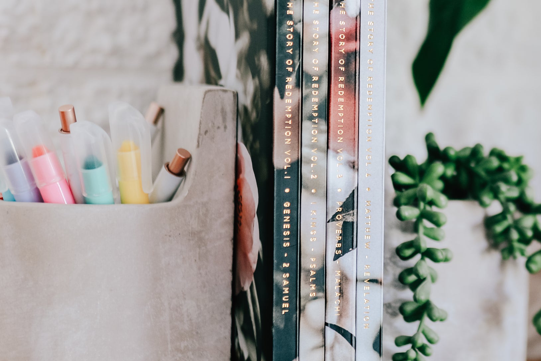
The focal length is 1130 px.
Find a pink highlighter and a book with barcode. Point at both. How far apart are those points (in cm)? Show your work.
Pink highlighter: pixel (43, 158), depth ≈ 43.9 cm
Book with barcode: pixel (263, 69), depth ≈ 42.4 cm
Difference in the image plane ≈ 9.3 cm
Depth difference = 43.9 - 42.4 = 1.5 cm
Straight-line distance = √(difference in the image plane² + depth difference²) = √(9.3² + 1.5²) = 9.4 cm
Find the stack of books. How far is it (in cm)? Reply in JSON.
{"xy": [296, 126], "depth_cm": 42.2}
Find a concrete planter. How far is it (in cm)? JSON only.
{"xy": [466, 330], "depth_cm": 48.0}
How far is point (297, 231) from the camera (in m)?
0.424
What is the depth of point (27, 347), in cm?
43.2
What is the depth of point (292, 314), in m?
0.425
